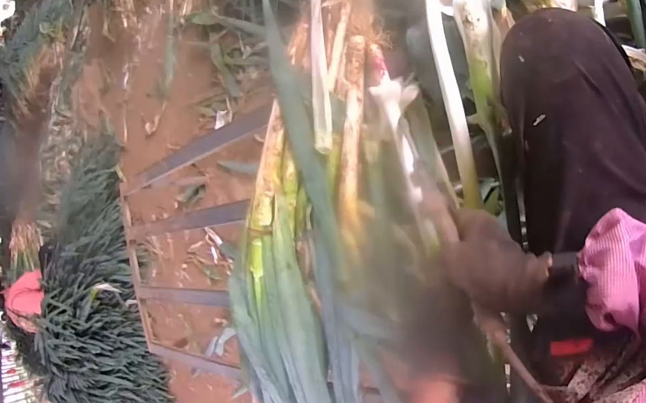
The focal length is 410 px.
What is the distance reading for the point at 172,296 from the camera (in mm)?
995

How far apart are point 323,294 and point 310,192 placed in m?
0.155

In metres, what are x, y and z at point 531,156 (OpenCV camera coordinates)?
(0.188, -0.041, 0.332)

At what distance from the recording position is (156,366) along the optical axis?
174.3 cm

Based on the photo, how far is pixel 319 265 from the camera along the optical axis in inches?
23.56

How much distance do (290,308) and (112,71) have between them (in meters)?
2.128

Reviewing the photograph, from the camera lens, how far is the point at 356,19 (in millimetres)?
546

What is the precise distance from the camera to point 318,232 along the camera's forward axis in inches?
23.17

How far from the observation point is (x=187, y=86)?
151.1 cm

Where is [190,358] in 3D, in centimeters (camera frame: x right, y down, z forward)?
(-34.8, 39.0, 93.7)

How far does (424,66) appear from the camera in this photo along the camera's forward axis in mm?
493

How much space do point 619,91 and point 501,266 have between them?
0.652ft

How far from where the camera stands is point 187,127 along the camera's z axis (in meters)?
1.529

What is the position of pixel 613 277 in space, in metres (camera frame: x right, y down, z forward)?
(0.209, 0.059, 0.237)

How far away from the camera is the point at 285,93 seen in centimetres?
56.5
